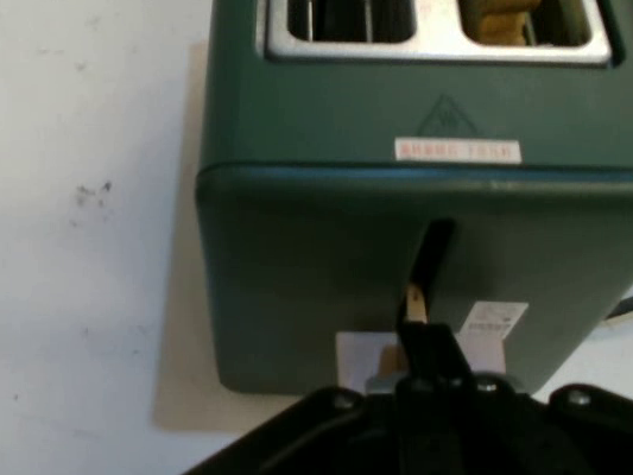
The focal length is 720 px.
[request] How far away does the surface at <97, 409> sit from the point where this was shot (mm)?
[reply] The z-distance from the camera to the surface at <97, 409> is 313 millimetres.
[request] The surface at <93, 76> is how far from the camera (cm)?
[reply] The distance from the camera to the surface at <93, 76> is 41.1 centimetres.
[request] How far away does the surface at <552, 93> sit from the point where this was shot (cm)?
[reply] The camera sees the surface at <552, 93> at a depth of 19.1 centimetres.
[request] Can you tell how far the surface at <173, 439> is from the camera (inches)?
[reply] From the viewpoint of this photo, the surface at <173, 439> is 12.1 inches away.
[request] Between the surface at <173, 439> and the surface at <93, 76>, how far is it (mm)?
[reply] Measured in 3D, the distance from the surface at <93, 76> to the surface at <173, 439> is 218 millimetres.
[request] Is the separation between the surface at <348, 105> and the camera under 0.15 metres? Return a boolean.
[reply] false
